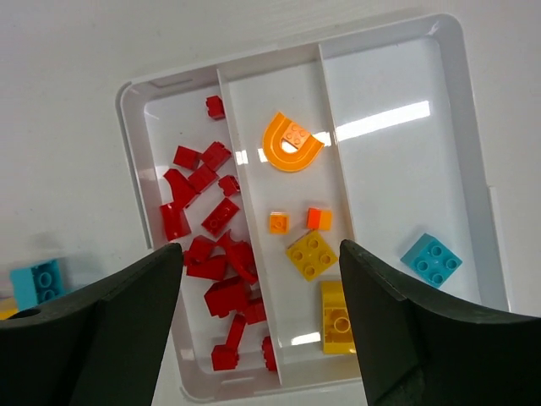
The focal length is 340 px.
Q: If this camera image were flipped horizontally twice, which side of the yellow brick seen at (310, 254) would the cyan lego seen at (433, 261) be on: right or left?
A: right
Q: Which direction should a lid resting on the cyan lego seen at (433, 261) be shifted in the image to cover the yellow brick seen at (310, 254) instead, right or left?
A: left
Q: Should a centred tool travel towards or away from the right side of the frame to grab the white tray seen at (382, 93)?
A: towards
